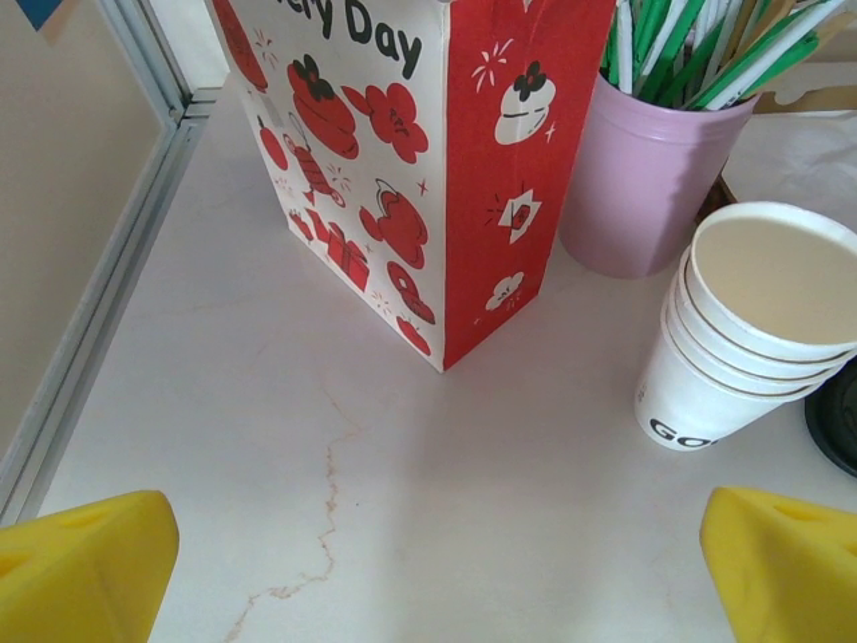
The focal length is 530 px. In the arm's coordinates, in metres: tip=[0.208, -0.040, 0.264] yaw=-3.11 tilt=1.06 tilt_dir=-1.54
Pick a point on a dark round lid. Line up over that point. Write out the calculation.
Dark round lid: at (832, 407)
Going straight down, the gripper lands at: (447, 633)
Offset right in the picture ≈ 0.259 m
Offset up in the picture ≈ 0.125 m
Picture right, in the arm's axes = (cos(yaw), sin(yaw)) = (cos(-3.11), sin(-3.11)) = (-1.000, -0.032)
Picture up, in the arm's axes = (-sin(yaw), cos(yaw)) = (0.032, -1.000)
Move = offset right × picture right + offset up × picture up = 0.259 × (-1.000, -0.032) + 0.125 × (0.032, -1.000) = (-0.255, -0.133) m
New position = tip + move = (0.208, -0.040) + (-0.255, -0.133) = (-0.047, -0.173) m
Length of the move = √((-0.255)² + (-0.133)²) = 0.288 m
Lined up to begin with (within 0.02 m)? 0.288 ≥ 0.02, so no
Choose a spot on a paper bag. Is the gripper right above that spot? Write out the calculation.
Paper bag: at (418, 123)
Going straight down, the gripper lands at: (447, 633)
Offset right in the picture ≈ -0.007 m
Offset up in the picture ≈ 0.177 m
Picture right, in the arm's axes = (cos(yaw), sin(yaw)) = (cos(-3.11), sin(-3.11)) = (-1.000, -0.032)
Picture up, in the arm's axes = (-sin(yaw), cos(yaw)) = (0.032, -1.000)
Move = offset right × picture right + offset up × picture up = -0.007 × (-1.000, -0.032) + 0.177 × (0.032, -1.000) = (0.013, -0.177) m
New position = tip + move = (0.208, -0.040) + (0.013, -0.177) = (0.221, -0.217) m
Length of the move = √(0.013² + (-0.177)²) = 0.177 m
Lined up (within 0.02 m)? 0.177 ≥ 0.02, so no
